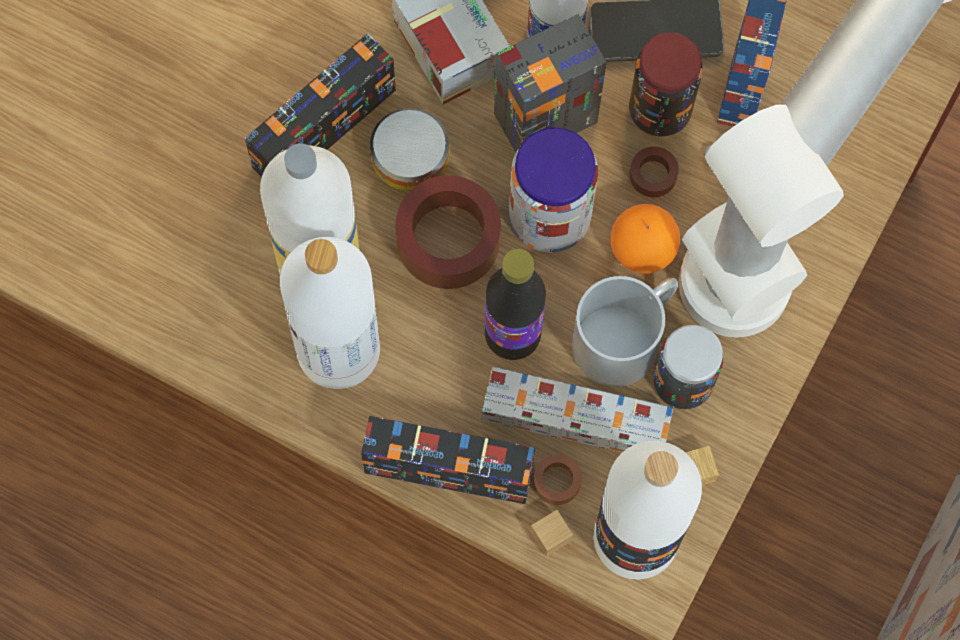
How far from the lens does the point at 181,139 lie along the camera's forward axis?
97.04 inches

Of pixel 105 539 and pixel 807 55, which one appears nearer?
pixel 807 55

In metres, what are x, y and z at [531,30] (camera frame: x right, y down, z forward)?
(0.056, -0.314, 2.465)

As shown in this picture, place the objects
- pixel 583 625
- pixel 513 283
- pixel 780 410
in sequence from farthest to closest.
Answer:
1. pixel 583 625
2. pixel 780 410
3. pixel 513 283

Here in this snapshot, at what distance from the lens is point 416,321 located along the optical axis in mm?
2406

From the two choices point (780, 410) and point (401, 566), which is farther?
point (401, 566)

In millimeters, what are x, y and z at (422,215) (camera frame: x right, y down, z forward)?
(-62, -112, 2435)

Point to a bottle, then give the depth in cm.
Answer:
[307, 199], 216.1 cm

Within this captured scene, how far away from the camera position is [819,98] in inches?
82.74

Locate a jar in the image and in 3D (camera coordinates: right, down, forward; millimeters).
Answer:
(552, 189), at (73, -132, 2289)

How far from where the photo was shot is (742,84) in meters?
2.363

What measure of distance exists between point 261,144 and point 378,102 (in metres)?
0.163

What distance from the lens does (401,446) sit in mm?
2276

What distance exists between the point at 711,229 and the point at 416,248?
312 millimetres

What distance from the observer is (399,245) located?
238.6 cm

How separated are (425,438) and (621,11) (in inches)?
21.80

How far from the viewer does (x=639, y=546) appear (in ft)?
7.123

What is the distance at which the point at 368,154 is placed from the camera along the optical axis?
8.076 ft

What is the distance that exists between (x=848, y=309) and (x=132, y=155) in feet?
3.709
